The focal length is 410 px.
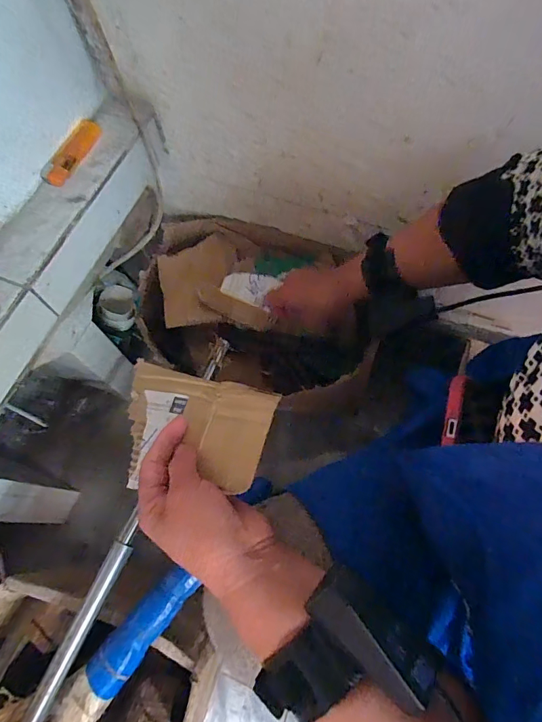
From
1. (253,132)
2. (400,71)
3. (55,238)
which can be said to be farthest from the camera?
(253,132)

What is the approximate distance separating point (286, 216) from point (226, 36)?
0.229m

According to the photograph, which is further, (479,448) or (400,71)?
(400,71)

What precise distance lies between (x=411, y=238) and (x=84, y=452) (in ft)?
2.311

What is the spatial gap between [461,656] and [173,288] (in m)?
0.515

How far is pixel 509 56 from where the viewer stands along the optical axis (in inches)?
12.71

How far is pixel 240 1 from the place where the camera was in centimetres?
35.7

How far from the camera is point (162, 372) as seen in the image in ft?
1.219

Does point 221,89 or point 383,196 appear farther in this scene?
point 383,196

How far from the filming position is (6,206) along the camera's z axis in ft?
1.395

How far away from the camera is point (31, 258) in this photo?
0.419m

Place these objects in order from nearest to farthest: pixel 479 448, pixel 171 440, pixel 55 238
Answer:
pixel 479 448
pixel 171 440
pixel 55 238

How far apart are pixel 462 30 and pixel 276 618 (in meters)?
0.436

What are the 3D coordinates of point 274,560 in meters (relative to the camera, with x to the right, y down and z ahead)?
(0.002, 0.125, 0.260)

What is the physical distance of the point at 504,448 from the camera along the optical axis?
0.212 metres

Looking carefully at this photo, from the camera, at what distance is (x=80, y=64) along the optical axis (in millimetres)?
455

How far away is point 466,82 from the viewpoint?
35.0cm

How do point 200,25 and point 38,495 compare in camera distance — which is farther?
point 38,495

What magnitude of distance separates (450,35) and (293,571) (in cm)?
41.3

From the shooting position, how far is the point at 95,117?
1.593 ft

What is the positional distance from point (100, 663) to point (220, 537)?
0.805 ft

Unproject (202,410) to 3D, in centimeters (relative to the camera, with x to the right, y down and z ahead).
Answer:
(-5.6, 4.0, 33.7)

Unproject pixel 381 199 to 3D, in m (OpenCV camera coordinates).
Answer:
(0.131, -0.193, 0.493)
